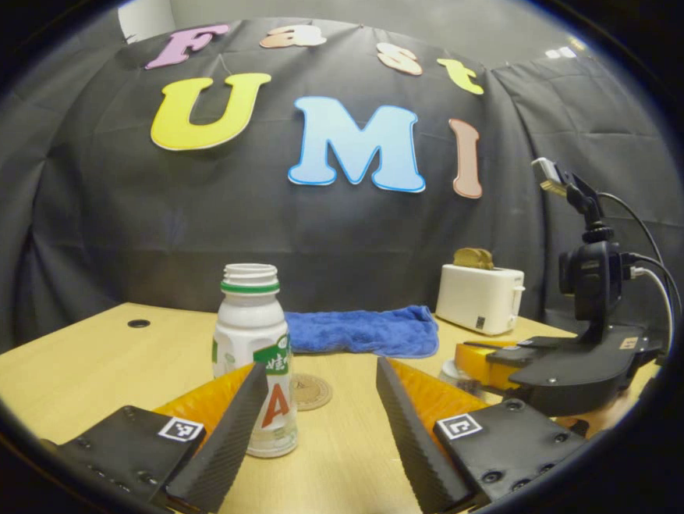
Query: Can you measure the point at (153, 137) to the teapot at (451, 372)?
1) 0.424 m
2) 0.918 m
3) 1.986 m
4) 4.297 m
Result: 2)
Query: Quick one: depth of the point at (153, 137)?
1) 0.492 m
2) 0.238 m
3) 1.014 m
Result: 1)
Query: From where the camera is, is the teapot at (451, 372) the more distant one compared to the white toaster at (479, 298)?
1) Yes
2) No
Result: 2)
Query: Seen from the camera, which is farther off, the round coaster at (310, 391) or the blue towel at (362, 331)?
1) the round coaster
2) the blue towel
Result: 2)
